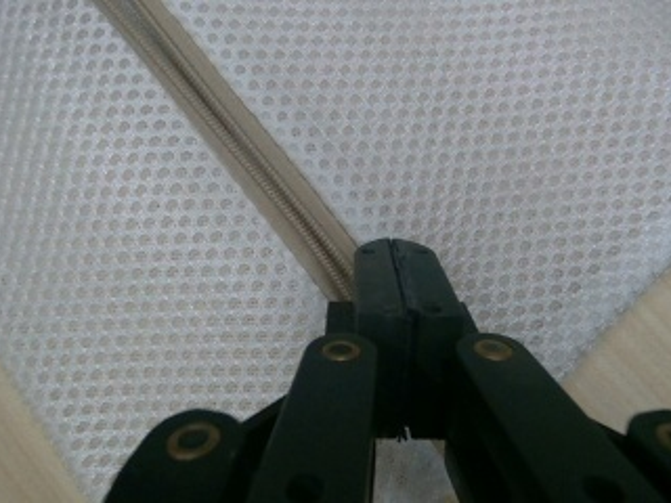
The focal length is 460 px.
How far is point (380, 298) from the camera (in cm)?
7.8
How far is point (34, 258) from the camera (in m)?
0.118
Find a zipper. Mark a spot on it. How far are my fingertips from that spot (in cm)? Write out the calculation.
Where the fingertips would meet: at (387, 277), depth ≈ 11.2 cm
Zipper: at (244, 147), depth ≈ 12.2 cm
Forward = object depth − fingertip depth = 12.2 − 11.2 = 1.0 cm
Right of the fingertips ≈ -3.7 cm
Down from the fingertips ≈ -3.4 cm
Total distance = √(forward² + right² + down²) = √(1.0² + (-3.7)² + (-3.4)²) = 5.1 cm
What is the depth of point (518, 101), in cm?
12.0
